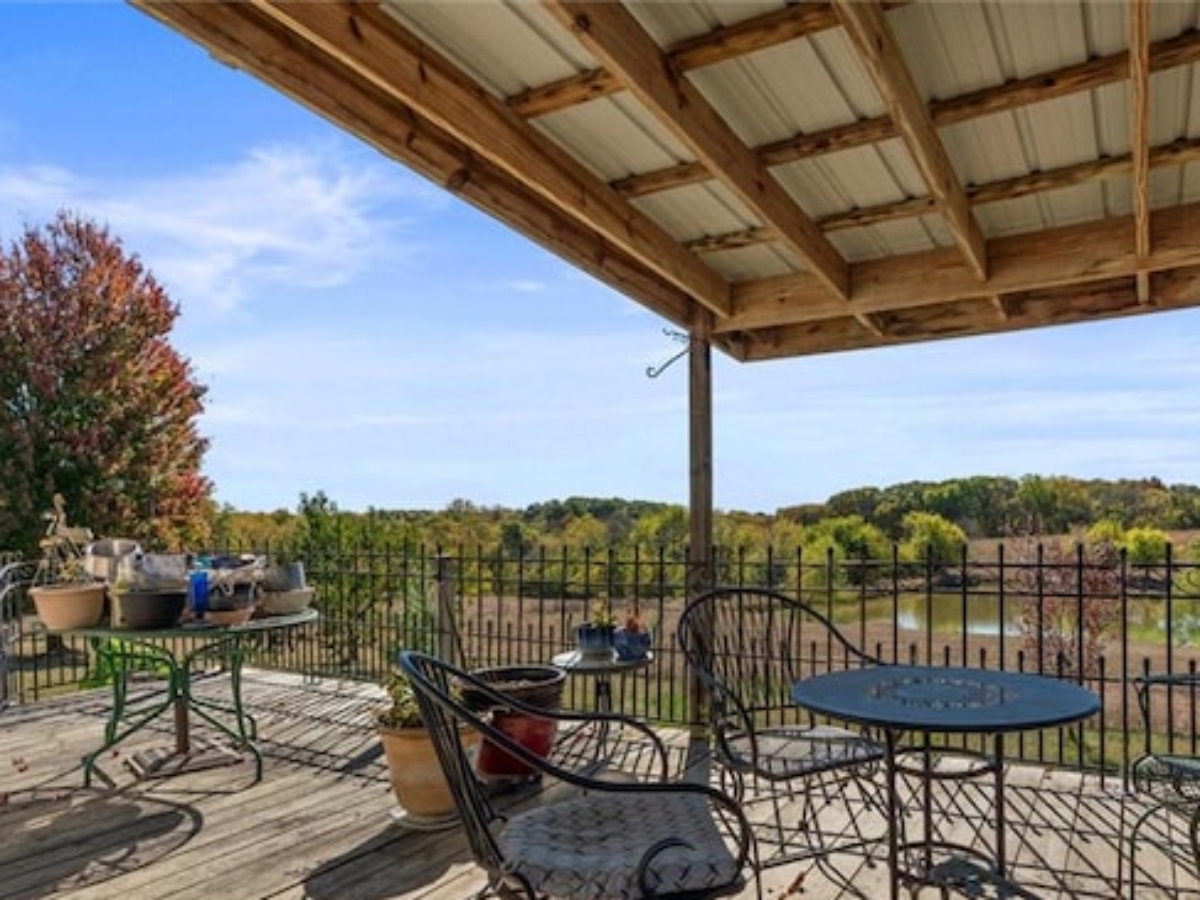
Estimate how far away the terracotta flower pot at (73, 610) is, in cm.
316.2
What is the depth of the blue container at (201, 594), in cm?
317.7
